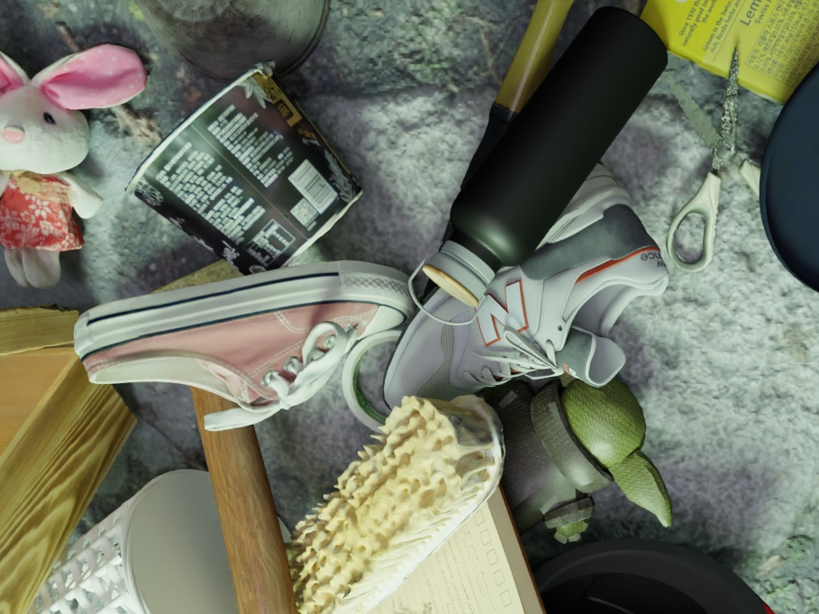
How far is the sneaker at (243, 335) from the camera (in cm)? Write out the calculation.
Opposite edges: (88, 376), (413, 311)
Actual size across the view: about 23.0 cm
Apparent size = sqrt((413 - 88)^2 + (376 - 311)^2) = 331 px
Focal length: about 830 px
Depth = focal length * actual size / apparent size = 830 * 23.0 / 331 = 57.7 cm
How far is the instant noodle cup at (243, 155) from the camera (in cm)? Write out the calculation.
Opposite edges: (127, 192), (273, 72)
Actual size across the view: about 13.6 cm
Apparent size = sqrt((273 - 127)^2 + (192 - 72)^2) = 189 px
Depth = focal length * actual size / apparent size = 830 * 13.6 / 189 = 59.7 cm
